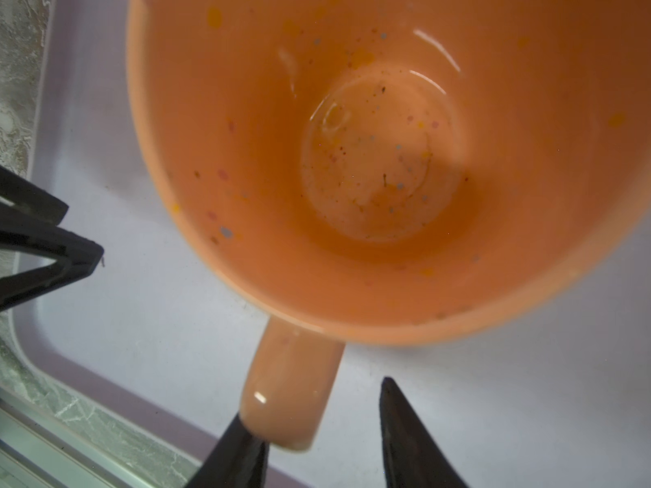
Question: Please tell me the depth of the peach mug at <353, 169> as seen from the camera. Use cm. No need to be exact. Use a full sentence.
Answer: From the viewpoint of this photo, the peach mug at <353, 169> is 13 centimetres away.

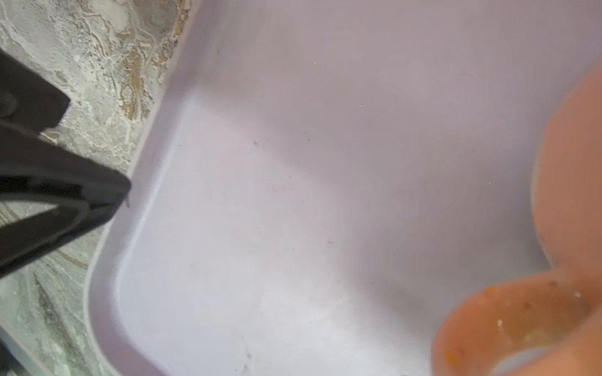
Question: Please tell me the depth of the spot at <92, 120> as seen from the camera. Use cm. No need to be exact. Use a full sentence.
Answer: From the viewpoint of this photo, the spot at <92, 120> is 20 centimetres away.

